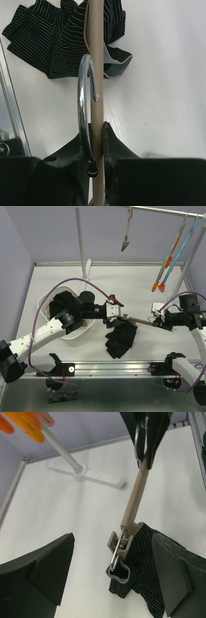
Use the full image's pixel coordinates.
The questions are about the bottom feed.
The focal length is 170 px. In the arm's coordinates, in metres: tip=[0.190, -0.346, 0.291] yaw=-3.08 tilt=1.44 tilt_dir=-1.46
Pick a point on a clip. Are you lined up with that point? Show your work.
Clip: pixel (120, 553)
Where the gripper would land, going straight down: (158, 584)
Error right in the image ≈ -0.017 m
Error up in the image ≈ 0.007 m
Image right, in the arm's axes = (cos(yaw), sin(yaw)) = (cos(-3.08), sin(-3.08)) = (-0.998, -0.062)
Image up, in the arm's axes = (-sin(yaw), cos(yaw)) = (0.062, -0.998)
Move = error right × image right + error up × image up = -0.017 × (-0.998, -0.062) + 0.007 × (0.062, -0.998) = (0.017, -0.006) m
New position = tip + move = (0.190, -0.346) + (0.017, -0.006) = (0.207, -0.352) m
Distance to move = √(0.017² + (-0.006)²) = 0.018 m
Lined up (within 0.02 m)? 0.018 < 0.02, so yes
